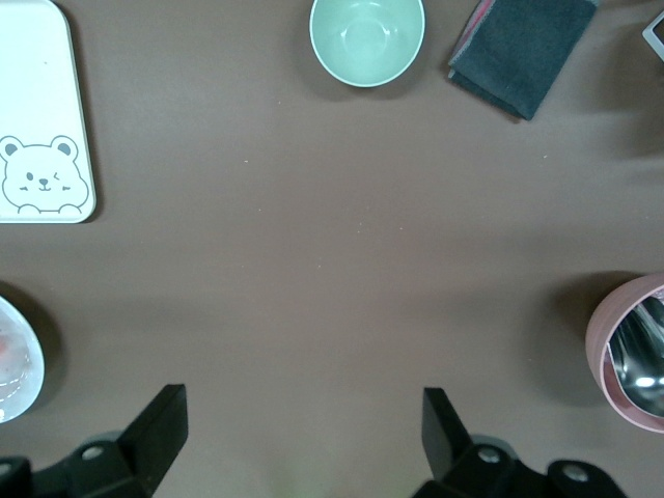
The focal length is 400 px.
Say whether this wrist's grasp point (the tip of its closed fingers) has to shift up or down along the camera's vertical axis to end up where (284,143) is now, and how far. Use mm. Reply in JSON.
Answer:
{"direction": "up", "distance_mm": 193}

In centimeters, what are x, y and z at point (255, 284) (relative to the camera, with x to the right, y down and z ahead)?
(-10.7, 4.6, 54.6)

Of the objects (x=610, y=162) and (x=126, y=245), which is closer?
(x=610, y=162)

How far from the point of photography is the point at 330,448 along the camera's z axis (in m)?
0.605

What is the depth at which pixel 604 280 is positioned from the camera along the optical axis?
0.524 metres

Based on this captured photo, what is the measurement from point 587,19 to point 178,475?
82.9 centimetres

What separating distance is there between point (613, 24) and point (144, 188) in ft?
1.954

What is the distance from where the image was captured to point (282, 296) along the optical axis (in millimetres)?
548

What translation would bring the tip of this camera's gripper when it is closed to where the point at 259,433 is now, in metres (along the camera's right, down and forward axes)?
(-0.102, 0.216, 0.440)

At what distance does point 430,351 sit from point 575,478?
48.0 centimetres

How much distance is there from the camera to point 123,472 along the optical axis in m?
0.100

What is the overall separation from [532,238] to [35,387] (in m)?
0.711

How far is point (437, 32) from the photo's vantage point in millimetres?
463

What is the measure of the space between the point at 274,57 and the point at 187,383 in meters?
0.463

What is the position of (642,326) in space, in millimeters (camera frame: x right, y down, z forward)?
(366, 90, 473)

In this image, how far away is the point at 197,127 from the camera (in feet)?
1.639

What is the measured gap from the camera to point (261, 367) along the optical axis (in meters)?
0.576

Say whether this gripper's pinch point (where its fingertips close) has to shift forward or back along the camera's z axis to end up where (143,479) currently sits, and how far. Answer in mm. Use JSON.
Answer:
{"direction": "back", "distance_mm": 49}

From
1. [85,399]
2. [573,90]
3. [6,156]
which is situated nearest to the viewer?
[573,90]

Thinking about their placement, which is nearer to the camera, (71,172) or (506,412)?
(71,172)

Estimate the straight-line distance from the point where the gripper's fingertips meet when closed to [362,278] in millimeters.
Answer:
378

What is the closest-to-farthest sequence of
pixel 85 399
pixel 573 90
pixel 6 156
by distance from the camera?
pixel 573 90, pixel 6 156, pixel 85 399

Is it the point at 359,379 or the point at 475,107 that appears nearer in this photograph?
the point at 475,107

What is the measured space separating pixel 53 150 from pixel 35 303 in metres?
0.221

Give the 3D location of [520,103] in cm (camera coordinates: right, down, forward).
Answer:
(21.3, -16.9, 45.8)

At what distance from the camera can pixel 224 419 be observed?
600 millimetres

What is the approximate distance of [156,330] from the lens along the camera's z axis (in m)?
0.569
